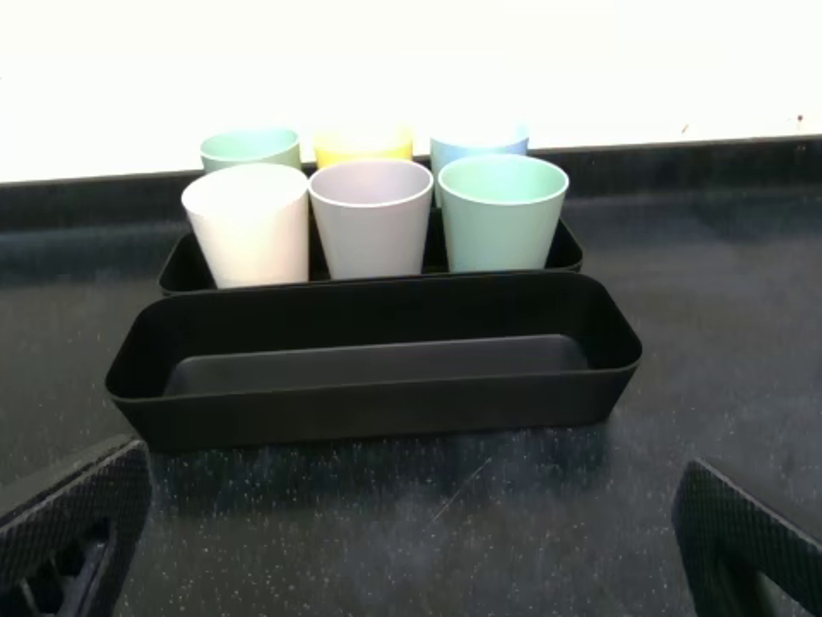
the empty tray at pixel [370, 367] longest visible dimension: 26.6 centimetres
